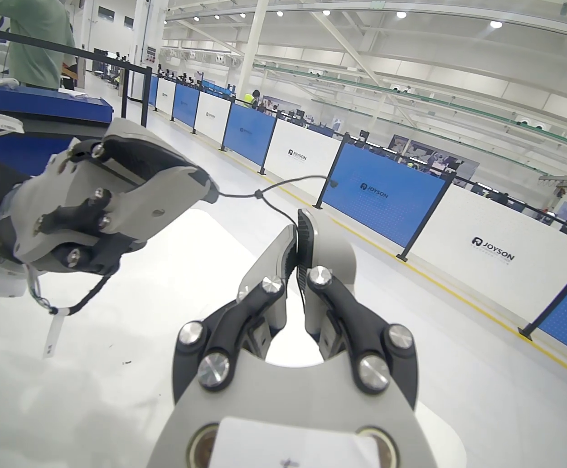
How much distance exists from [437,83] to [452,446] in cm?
590.3

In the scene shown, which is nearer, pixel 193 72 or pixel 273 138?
pixel 273 138

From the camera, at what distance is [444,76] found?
4031 mm

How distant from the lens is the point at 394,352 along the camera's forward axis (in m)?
0.06

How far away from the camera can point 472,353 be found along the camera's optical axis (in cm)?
168.3

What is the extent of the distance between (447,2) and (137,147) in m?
5.31

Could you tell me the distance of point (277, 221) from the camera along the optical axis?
285.1 centimetres

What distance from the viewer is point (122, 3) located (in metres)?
4.36

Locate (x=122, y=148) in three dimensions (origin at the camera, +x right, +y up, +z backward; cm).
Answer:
(-8.8, 4.7, -11.6)

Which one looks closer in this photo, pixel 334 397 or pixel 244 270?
pixel 334 397

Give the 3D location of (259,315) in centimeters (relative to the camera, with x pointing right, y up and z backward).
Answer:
(-0.8, -3.0, -8.1)

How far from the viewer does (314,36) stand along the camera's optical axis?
15.826ft

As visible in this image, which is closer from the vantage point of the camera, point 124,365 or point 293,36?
point 124,365

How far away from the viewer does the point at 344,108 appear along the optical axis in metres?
5.03

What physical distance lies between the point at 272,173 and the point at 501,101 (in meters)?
4.59

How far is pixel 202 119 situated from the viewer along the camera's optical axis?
531.5 cm

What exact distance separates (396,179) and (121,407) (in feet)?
10.40
